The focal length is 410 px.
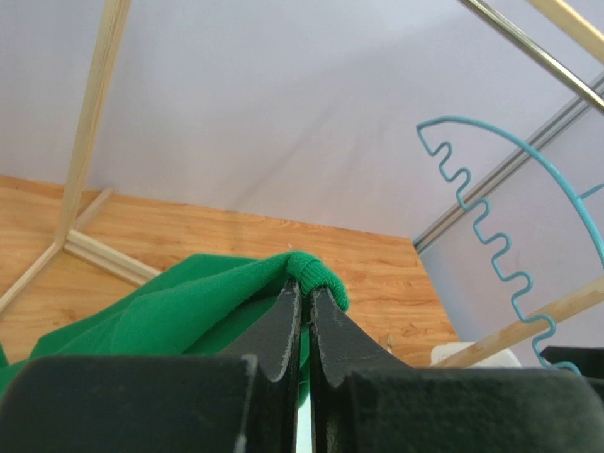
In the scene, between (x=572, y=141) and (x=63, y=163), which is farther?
(x=572, y=141)

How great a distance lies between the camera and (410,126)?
78.4cm

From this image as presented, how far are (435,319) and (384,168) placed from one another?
387mm

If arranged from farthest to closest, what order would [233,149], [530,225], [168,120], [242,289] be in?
[530,225] > [233,149] > [168,120] > [242,289]

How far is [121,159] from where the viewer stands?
67.5 centimetres

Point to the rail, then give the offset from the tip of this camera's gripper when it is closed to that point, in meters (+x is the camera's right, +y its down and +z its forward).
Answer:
(581, 90), offset (0.231, -0.134, 0.185)

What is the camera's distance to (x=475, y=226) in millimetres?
989

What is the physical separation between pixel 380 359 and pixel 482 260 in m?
1.01

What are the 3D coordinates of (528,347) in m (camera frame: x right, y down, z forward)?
(0.494, 0.264, 0.874)

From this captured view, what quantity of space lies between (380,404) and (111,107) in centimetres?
65.8

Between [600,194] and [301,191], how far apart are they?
0.60m

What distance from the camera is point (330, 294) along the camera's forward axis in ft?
0.40

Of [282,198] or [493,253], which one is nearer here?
[282,198]

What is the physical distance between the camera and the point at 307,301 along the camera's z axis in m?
0.12

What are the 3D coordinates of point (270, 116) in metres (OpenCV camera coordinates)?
(-0.053, -0.183, 0.682)

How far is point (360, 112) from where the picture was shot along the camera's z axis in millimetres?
726

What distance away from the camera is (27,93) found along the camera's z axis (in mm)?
549

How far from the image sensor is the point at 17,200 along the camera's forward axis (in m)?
0.63
